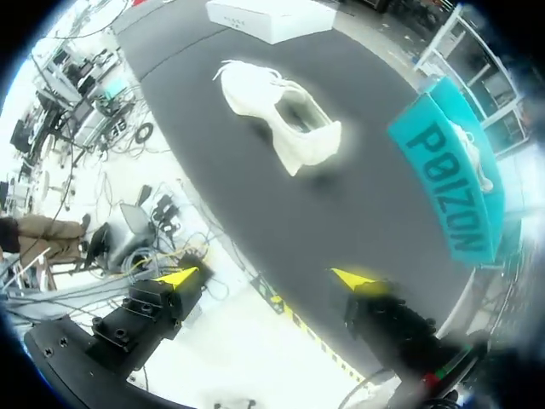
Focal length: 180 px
Operator: The surface at 247,230 is how far from the camera? (Unit: cm) Leave out the unit.
Robot: 29.7
Operator: How far back from the lens is the surface at 225,275? (Unit: cm) Leave out the unit.
Robot: 91.9
Operator: Depth estimate for the surface at 415,155, please. (Unit: cm) Leave out the unit.
Robot: 27.6
Operator: In terms of distance from the camera, does the surface at 190,250 exceed the surface at 367,135? Answer yes or no.
Robot: Yes
Operator: From where this photo was taken, how far away is the surface at 387,201? (Unit: cm) Leave out the unit.
Robot: 29.8
Operator: How far away does the surface at 164,101 sit from the point where this was shot? (Unit: cm) Leave out the unit.
Robot: 33.8
